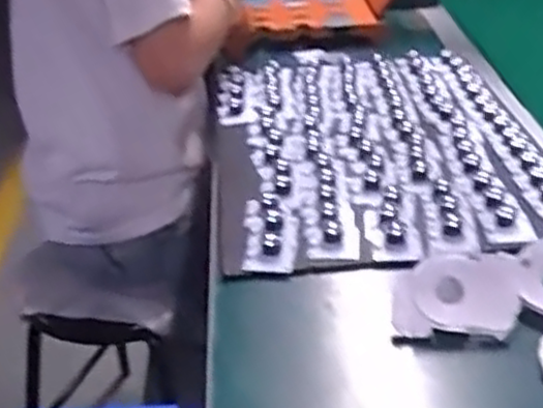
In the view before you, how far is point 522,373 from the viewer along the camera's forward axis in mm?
564

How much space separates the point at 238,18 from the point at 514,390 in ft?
2.204

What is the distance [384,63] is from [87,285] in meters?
0.510

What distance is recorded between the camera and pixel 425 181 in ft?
2.592

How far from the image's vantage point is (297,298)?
0.655 metres

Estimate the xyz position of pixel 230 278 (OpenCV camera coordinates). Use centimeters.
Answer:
(-3.7, 6.6, 68.3)

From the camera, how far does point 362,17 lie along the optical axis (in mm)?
1152

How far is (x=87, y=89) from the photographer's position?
3.459 ft

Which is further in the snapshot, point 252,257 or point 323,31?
point 323,31

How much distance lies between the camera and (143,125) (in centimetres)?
104.8

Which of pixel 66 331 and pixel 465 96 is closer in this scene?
pixel 465 96

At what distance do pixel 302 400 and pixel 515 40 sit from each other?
1138 mm

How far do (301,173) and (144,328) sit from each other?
1.380 feet

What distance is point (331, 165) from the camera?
2.667 ft

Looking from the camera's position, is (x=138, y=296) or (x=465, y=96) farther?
(x=138, y=296)

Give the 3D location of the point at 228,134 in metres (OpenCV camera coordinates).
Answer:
(-0.052, -0.084, 0.933)

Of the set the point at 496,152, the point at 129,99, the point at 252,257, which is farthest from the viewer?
the point at 129,99

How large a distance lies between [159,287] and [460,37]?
612 millimetres

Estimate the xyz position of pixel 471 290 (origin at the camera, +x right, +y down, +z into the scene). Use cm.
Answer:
(15.9, 6.9, 60.4)

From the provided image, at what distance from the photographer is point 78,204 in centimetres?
102.7

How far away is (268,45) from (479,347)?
0.664 meters

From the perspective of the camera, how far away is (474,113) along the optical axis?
913 mm

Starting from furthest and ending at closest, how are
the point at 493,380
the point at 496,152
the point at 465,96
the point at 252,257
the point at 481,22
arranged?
the point at 481,22, the point at 465,96, the point at 496,152, the point at 252,257, the point at 493,380
